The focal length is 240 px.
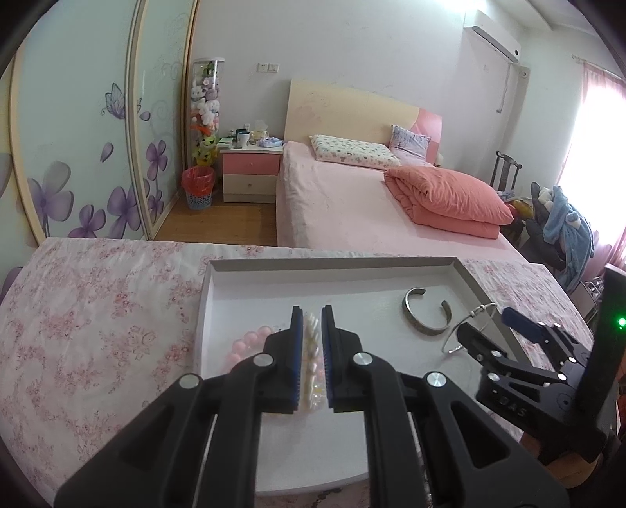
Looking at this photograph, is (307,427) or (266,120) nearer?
(307,427)

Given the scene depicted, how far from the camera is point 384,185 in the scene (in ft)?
4.69

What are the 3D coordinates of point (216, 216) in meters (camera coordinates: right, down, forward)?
(-0.708, -0.284, 1.665)

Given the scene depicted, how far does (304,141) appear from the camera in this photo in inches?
73.30

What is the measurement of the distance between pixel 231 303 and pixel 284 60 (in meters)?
2.03

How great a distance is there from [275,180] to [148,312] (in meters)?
1.70

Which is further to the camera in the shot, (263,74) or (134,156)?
(263,74)

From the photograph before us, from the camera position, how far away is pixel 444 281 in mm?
303

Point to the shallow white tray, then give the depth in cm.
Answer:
[333,266], 26.4 cm

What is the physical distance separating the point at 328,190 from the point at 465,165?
2128 millimetres

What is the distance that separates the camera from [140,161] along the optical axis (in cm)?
103.8

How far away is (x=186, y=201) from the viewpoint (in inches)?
69.21

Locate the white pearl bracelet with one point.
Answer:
(312, 361)

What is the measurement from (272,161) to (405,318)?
5.466ft

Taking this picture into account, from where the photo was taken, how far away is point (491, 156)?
220.1cm

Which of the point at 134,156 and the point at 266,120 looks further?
the point at 266,120

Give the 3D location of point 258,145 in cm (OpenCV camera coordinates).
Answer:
(-41.1, -83.6, 166.3)

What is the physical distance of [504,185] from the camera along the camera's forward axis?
1895 mm

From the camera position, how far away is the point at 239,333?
0.20 m
